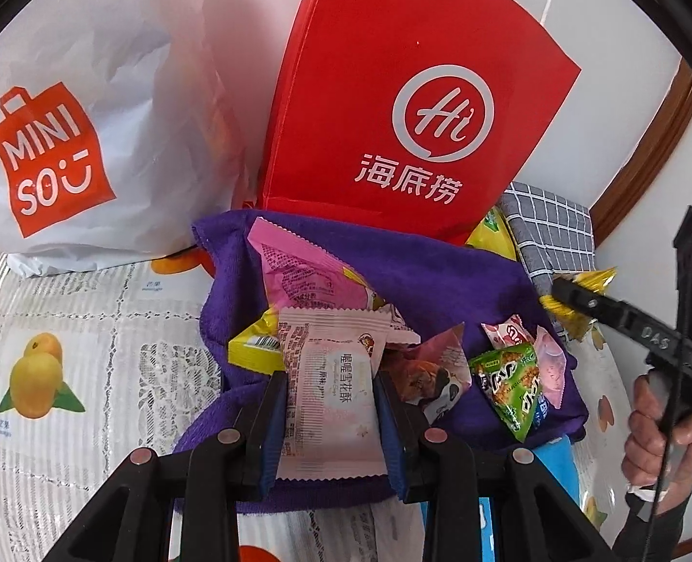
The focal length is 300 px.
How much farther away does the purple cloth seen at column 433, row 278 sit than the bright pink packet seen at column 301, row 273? 12.9 cm
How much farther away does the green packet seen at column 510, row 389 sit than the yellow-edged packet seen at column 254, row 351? 4.6 cm
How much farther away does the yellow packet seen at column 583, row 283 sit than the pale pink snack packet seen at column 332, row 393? 5.8 cm
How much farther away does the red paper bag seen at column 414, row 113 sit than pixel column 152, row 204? 2.7 cm
